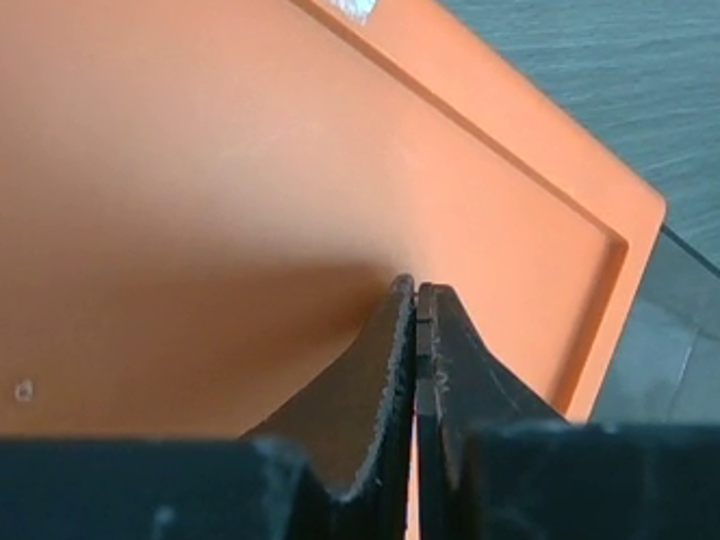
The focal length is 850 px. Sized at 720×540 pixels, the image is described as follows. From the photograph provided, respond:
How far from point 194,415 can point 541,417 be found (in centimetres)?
7.4

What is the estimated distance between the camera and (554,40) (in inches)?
13.94

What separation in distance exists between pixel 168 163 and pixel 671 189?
358 millimetres

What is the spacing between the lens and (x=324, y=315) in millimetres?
154

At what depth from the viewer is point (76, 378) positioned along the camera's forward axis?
132 millimetres

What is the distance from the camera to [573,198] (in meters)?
0.180

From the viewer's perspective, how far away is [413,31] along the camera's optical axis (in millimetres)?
142

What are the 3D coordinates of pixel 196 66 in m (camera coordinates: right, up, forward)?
(-0.024, 0.031, 0.127)

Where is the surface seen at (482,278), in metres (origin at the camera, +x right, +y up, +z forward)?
(0.025, -0.002, 0.175)

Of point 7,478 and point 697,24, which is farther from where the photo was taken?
point 697,24

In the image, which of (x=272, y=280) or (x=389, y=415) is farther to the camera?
(x=272, y=280)

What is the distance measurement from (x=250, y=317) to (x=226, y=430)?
2.0cm

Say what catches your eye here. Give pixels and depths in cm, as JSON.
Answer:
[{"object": "orange box", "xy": [63, 94], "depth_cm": 11.9}]

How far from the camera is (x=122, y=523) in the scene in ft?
0.112

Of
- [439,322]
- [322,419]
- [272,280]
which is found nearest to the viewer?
[322,419]

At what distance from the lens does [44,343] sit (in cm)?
12.8

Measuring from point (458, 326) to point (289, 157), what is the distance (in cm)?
4.2

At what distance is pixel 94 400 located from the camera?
134 mm
